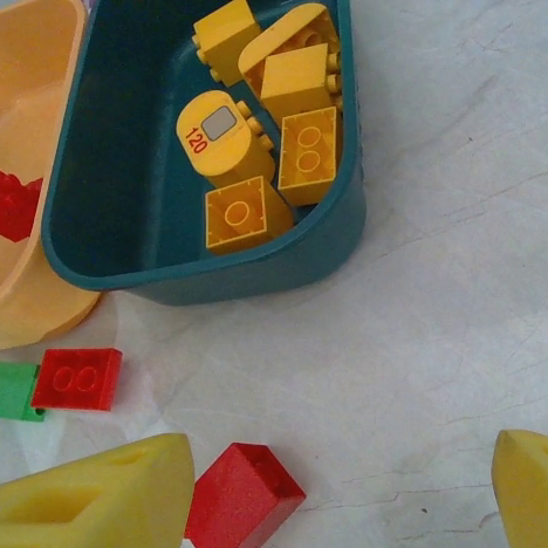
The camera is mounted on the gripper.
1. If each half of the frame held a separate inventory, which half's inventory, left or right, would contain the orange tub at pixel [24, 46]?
Left
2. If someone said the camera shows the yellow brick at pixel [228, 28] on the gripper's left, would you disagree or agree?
Agree
